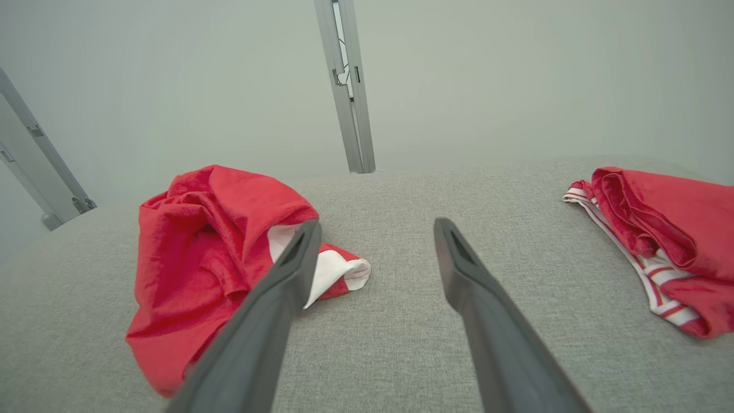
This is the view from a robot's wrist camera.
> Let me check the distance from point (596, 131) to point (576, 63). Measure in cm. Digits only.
17.3
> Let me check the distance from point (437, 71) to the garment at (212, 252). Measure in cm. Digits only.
59.5
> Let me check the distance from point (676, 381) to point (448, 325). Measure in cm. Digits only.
13.7
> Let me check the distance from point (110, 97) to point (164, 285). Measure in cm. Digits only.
86.1
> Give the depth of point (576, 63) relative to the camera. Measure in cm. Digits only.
59.0
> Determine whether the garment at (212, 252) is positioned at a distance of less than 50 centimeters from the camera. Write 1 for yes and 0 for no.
1
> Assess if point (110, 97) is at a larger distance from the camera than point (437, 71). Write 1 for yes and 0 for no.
1
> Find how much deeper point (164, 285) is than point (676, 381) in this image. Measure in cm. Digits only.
6.5
